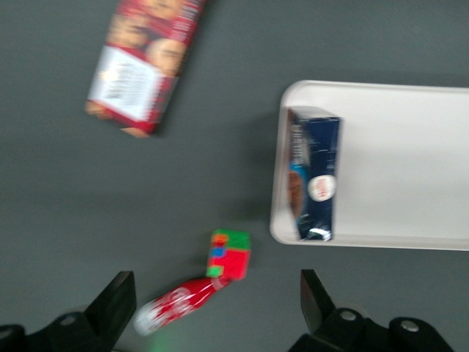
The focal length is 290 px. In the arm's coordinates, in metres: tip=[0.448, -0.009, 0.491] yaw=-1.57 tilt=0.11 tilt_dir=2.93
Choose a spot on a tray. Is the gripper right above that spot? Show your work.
Tray: pixel (403, 194)
Where the gripper would land: (231, 165)
Gap right in the picture ≈ 0.261 m
Gap up in the picture ≈ -0.046 m
Picture right, in the arm's axes = (cos(yaw), sin(yaw)) = (cos(-1.57), sin(-1.57)) = (0.001, -1.000)
Picture up, in the arm's axes = (-sin(yaw), cos(yaw)) = (1.000, 0.001)
Move = gap right × picture right + gap up × picture up = 0.261 × (0.001, -1.000) + (-0.046) × (1.000, 0.001) = (-0.046, -0.261) m
New position = tip + move = (0.448, -0.009) + (-0.046, -0.261) = (0.402, -0.270) m
Length of the move = √((-0.046)² + (-0.261)²) = 0.265 m
Lined up (within 0.02 m)? 0.265 ≥ 0.02, so no
